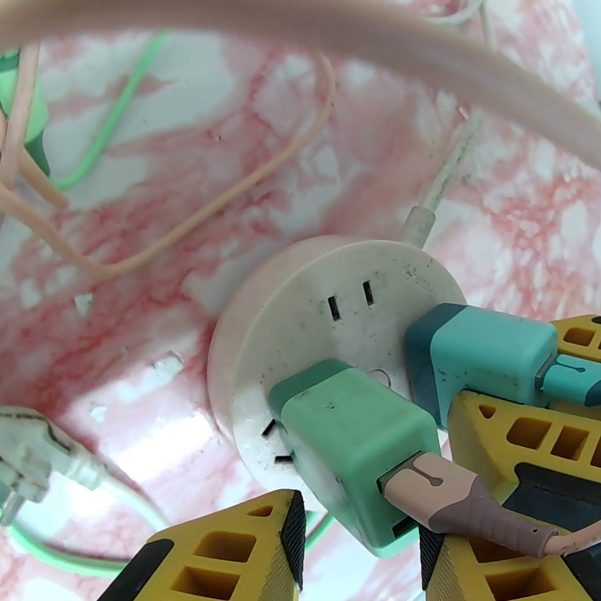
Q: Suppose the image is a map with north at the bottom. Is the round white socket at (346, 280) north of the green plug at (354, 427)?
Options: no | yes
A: no
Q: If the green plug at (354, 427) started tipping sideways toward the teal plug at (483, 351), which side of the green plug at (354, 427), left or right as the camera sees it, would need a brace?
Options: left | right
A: right
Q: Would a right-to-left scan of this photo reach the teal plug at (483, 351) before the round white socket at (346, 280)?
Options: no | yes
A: yes
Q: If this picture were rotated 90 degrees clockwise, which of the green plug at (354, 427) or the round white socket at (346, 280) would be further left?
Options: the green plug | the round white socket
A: the green plug
